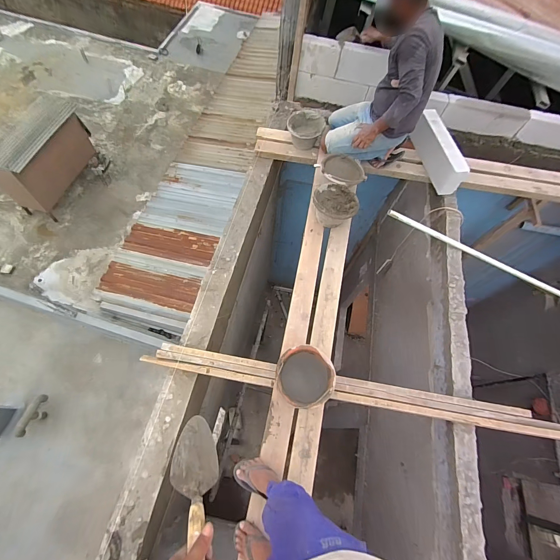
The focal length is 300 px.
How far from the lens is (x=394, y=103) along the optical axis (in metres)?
1.560

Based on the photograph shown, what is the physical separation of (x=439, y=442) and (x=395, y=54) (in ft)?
6.322

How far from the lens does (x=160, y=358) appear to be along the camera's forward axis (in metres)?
1.398

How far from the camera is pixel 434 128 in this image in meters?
1.922

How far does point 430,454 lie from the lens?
1.594m

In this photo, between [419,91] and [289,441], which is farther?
[419,91]

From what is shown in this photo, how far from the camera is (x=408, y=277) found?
2.305m

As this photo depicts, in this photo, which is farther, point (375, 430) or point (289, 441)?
point (375, 430)

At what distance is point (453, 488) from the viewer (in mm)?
1379

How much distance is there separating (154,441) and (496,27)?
292.8 centimetres

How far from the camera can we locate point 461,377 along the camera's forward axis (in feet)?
5.094

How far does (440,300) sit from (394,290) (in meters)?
0.660

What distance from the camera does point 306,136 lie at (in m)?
1.952

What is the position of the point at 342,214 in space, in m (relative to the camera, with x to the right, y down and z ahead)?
(0.339, -0.354, 1.662)

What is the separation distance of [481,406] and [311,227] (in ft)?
4.067

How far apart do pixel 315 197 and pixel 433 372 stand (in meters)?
1.184

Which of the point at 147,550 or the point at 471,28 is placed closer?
the point at 147,550

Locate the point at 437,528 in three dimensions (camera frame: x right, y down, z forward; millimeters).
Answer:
(732, 1161, 1418)

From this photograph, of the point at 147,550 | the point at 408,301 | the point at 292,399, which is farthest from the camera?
the point at 408,301

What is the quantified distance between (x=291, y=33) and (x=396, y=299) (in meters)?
2.003

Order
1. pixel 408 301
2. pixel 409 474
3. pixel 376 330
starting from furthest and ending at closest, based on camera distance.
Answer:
pixel 376 330 → pixel 408 301 → pixel 409 474

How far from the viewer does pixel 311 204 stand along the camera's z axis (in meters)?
1.754

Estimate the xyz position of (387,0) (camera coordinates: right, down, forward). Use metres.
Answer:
(0.522, -1.362, 1.509)
